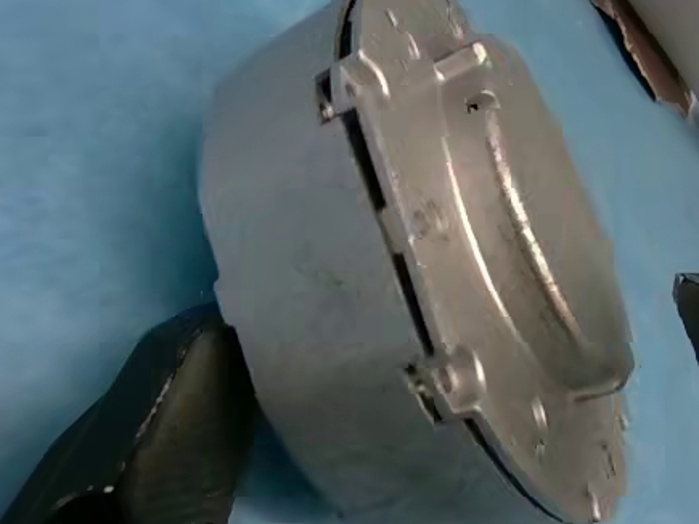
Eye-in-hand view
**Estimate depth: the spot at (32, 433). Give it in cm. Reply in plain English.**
The camera sees the spot at (32, 433) at a depth of 8.7 centimetres.

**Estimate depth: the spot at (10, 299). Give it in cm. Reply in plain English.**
The camera sees the spot at (10, 299) at a depth of 9.0 centimetres.

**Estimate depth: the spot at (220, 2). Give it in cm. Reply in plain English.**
The camera sees the spot at (220, 2) at a depth of 13.5 centimetres.

